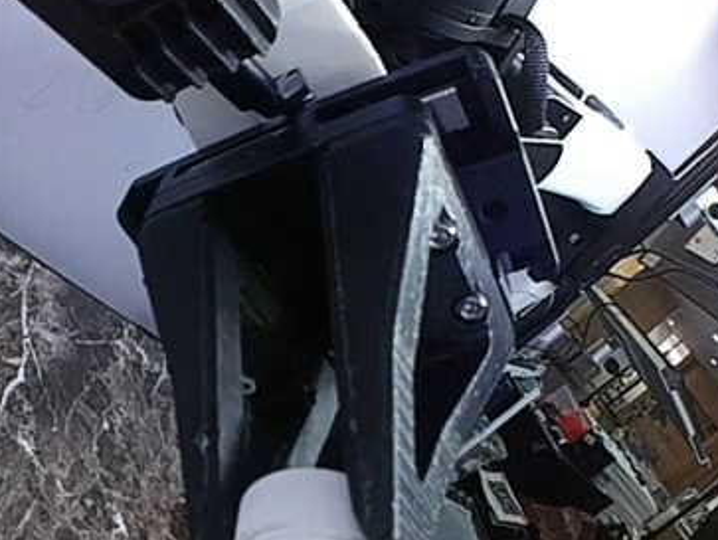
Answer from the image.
Find the distance between the spot at pixel x=604, y=408 and the camera.
A: 2704mm
B: 4117mm
Answer:
B
What's the straight distance from the spot at pixel x=430, y=309 over to the spot at pixel x=604, y=408?
A: 9480mm
B: 4354mm
C: 2000mm
Answer:
B
Distance of the spot at pixel x=428, y=353 relative to the spot at pixel x=681, y=481?
A: 2394mm
B: 1210mm
C: 9377mm
D: 4739mm
Answer:
D
what depth is the spot at pixel x=18, y=362 at
A: 1008mm
B: 2079mm
C: 4289mm
D: 489mm
Answer:
D
ok so the spot at pixel x=681, y=481 and the spot at pixel x=428, y=353, which one is further away from the camera in this shot
A: the spot at pixel x=428, y=353
B: the spot at pixel x=681, y=481
Answer:
B
Say the depth of the spot at pixel x=430, y=309.
A: 148mm
B: 265mm
Answer:
A
